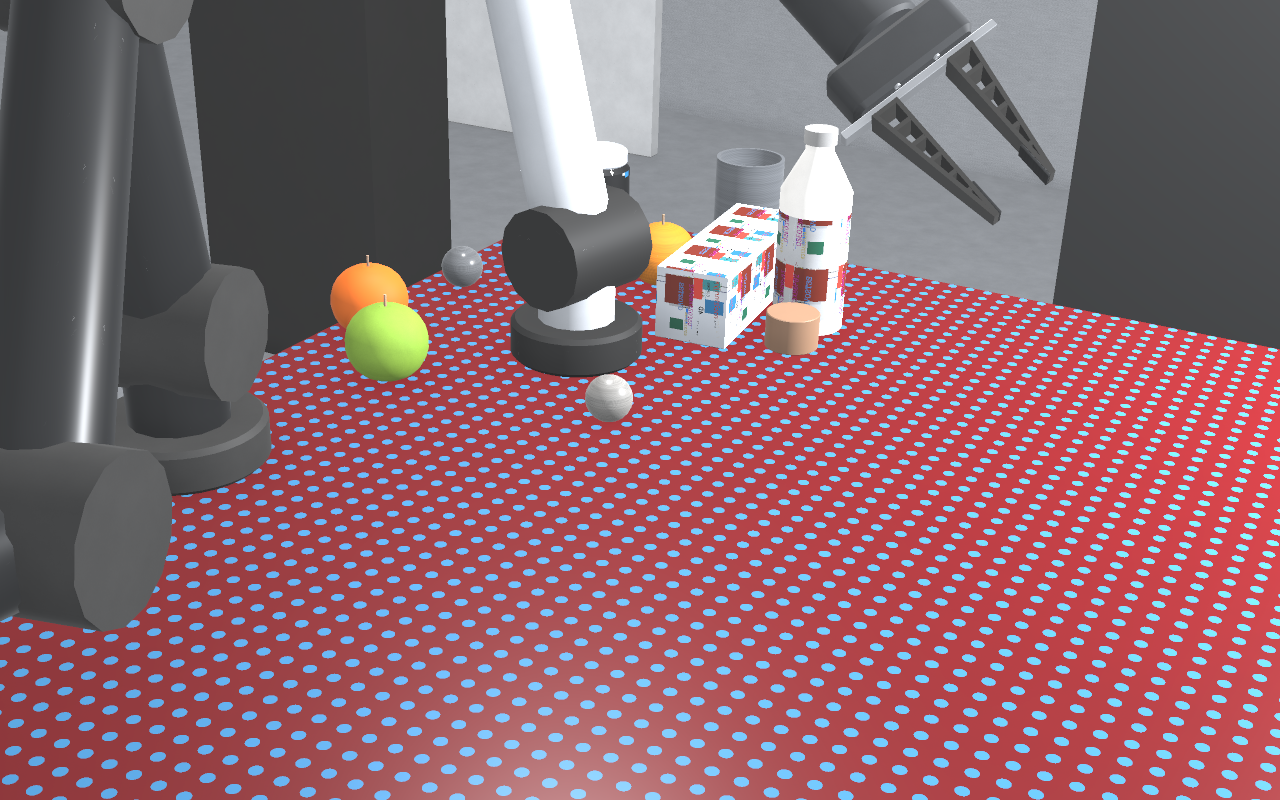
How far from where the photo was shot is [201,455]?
111.7cm

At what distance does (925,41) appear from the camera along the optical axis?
106.8cm

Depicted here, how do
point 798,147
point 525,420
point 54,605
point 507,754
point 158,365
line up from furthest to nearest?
point 798,147
point 525,420
point 158,365
point 507,754
point 54,605

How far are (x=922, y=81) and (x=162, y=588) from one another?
61.3 centimetres

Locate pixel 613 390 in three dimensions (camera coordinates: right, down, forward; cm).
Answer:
(-2.1, -0.8, 123.5)

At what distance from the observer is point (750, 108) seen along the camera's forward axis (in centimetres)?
458.7

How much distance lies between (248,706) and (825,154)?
28.87 inches

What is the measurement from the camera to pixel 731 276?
137.8cm

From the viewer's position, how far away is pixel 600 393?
4.052ft

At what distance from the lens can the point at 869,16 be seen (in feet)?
3.49

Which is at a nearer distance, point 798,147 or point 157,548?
point 157,548

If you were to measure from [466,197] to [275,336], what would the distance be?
1.05 metres

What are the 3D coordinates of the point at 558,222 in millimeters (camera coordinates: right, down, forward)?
(-67, -146, 1282)

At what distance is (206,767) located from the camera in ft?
2.79

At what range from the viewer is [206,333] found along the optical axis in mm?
1079

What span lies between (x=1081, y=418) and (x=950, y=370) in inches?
5.12

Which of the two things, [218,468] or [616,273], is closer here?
[218,468]
